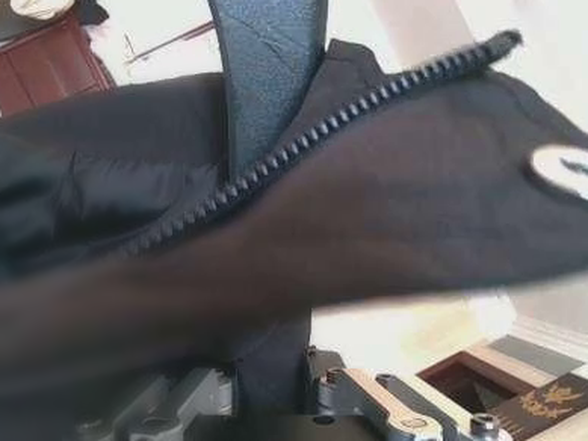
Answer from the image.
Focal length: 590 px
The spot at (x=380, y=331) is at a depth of 374 centimeters.
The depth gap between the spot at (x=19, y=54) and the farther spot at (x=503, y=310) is 90 centimeters.
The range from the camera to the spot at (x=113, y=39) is 310 centimeters.
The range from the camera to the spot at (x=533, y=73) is 270 centimeters.
